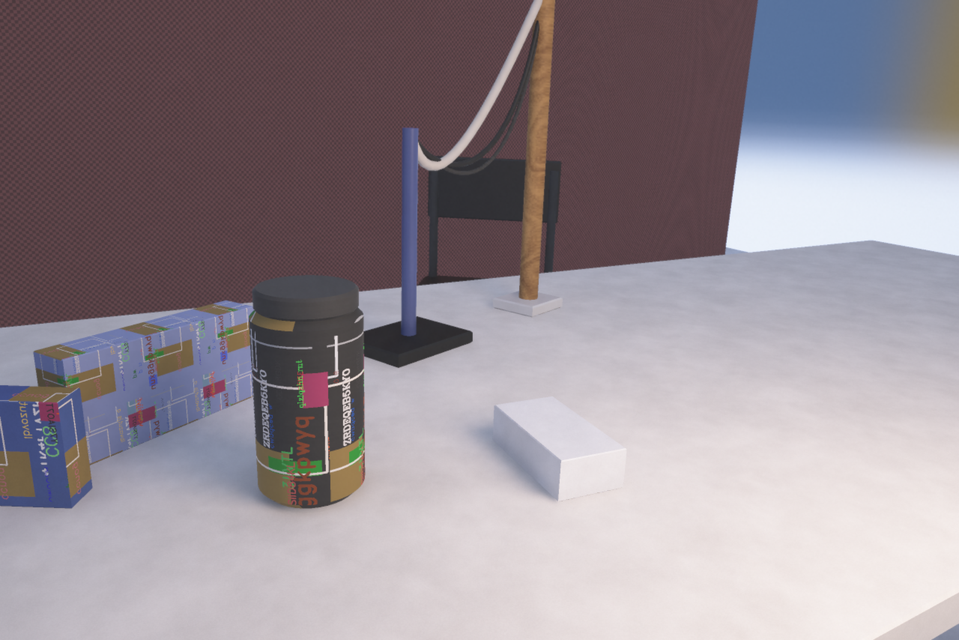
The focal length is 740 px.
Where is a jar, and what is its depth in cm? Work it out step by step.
Position in the image: (308, 389)
Endpoints: (304, 275), (312, 507)
Size in pixels = √((312 − 304)² + (507 − 275)²) = 232 px
Physical size ≈ 15.7 cm
Depth = focal length × physical size ÷ size in pixels = 740 × 15.7 ÷ 232 = 50.1 cm
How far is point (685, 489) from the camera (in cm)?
54.6
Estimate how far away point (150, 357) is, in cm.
58.0
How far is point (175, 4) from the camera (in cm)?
267.6
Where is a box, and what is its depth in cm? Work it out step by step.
Position in the image: (153, 374)
Endpoints: (139, 323), (168, 431)
Size in pixels = √((168 − 139)² + (431 − 323)²) = 112 px
Physical size ≈ 9.2 cm
Depth = focal length × physical size ÷ size in pixels = 740 × 9.2 ÷ 112 = 60.8 cm
